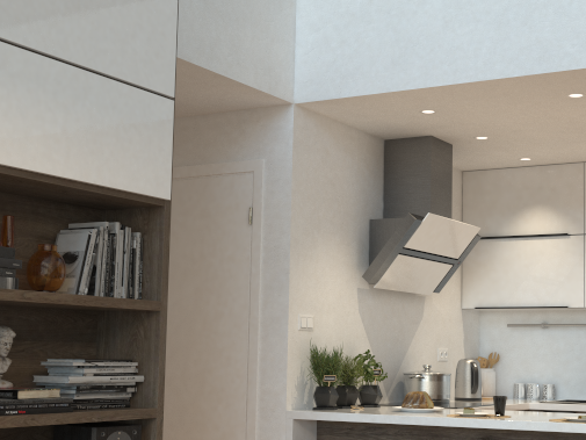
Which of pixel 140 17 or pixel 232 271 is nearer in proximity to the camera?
pixel 140 17

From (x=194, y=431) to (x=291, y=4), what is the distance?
2.26 m

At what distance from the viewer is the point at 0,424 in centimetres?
325

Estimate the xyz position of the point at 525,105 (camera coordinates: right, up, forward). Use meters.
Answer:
(1.17, 0.58, 5.14)

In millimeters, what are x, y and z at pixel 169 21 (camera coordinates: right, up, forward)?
(-461, 751, 3998)

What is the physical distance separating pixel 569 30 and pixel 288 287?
1.85 metres

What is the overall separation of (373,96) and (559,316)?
101 inches

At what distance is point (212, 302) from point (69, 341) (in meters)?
1.56

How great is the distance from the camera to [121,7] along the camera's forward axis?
12.4 ft

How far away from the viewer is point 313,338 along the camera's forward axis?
5.35m

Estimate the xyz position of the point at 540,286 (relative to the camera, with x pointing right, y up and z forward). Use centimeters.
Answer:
(161, -43, 660)

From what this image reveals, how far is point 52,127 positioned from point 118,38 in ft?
1.55

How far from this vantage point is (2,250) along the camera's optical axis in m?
3.38

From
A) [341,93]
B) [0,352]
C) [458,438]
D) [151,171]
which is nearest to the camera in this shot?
[0,352]

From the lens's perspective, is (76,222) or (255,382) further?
(255,382)

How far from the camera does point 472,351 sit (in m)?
7.02

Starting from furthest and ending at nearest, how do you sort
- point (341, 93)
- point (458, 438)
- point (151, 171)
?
point (341, 93) → point (458, 438) → point (151, 171)

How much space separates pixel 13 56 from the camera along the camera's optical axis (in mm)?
3359

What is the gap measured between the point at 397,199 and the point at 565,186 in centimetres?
131

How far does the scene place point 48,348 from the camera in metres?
3.85

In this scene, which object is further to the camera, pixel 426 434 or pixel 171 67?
pixel 426 434

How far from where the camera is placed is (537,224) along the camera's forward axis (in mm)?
6660

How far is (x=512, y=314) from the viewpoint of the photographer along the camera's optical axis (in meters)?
7.02
